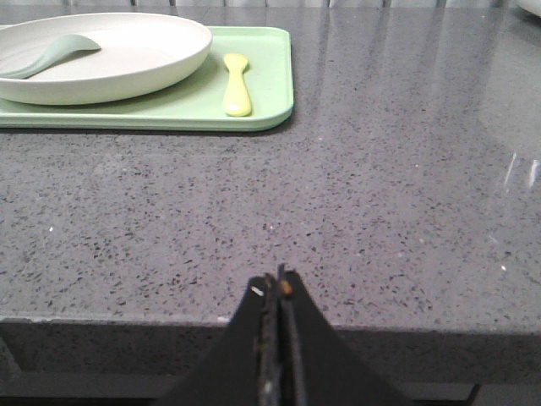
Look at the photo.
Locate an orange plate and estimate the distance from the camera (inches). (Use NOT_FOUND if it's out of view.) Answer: NOT_FOUND
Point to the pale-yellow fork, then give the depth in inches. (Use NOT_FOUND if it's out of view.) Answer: (x=237, y=82), 15 inches
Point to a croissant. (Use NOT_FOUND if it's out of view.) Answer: NOT_FOUND
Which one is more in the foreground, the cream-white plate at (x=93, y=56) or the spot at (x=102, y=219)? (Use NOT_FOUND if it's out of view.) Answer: spot at (x=102, y=219)
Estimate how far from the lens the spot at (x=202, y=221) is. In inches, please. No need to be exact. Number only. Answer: 9
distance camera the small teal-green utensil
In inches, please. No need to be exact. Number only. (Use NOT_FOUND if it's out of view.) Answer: 16
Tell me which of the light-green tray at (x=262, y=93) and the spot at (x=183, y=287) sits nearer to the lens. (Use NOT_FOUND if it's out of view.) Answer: spot at (x=183, y=287)
